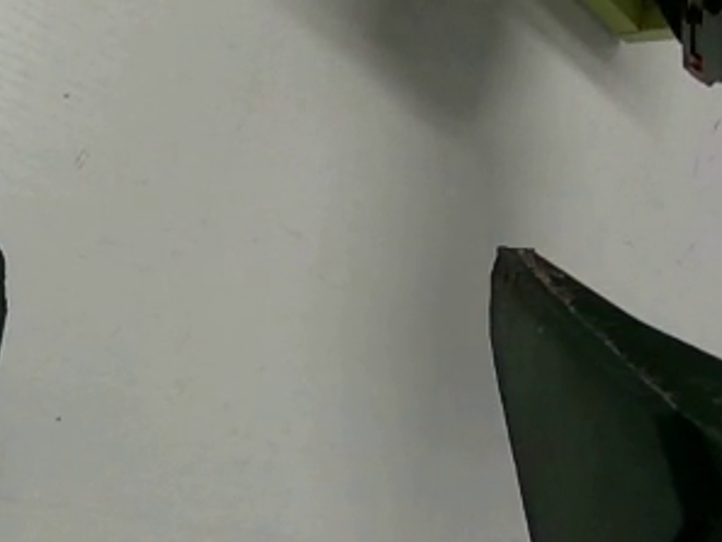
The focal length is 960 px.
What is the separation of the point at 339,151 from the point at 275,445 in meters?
0.121

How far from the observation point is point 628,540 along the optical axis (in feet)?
0.315

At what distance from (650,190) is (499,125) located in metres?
0.171

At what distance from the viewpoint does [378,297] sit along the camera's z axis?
1.392 feet

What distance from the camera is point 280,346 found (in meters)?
0.382

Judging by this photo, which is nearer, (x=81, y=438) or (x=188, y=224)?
(x=81, y=438)

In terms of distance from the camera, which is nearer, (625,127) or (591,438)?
(591,438)

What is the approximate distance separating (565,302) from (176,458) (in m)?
0.255

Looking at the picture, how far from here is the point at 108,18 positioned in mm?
308

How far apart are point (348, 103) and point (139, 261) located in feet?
0.400

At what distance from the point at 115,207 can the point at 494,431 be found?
25.7cm

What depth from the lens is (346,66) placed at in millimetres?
397

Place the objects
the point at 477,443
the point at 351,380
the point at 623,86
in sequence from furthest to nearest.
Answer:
the point at 623,86, the point at 477,443, the point at 351,380

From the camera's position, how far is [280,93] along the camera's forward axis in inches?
14.56

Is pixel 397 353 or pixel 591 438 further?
pixel 397 353

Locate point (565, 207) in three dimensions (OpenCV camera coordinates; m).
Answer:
(0.111, -0.036, 0.536)

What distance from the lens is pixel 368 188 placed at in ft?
1.358

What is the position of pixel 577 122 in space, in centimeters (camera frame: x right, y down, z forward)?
(12.1, -8.4, 54.1)

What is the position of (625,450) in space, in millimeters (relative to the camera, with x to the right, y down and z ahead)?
(25, 17, 96)

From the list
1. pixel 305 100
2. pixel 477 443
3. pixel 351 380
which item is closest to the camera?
pixel 305 100

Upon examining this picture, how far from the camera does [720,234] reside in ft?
2.286

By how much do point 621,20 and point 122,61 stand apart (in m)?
0.332

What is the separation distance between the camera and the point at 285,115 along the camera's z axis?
0.373 metres
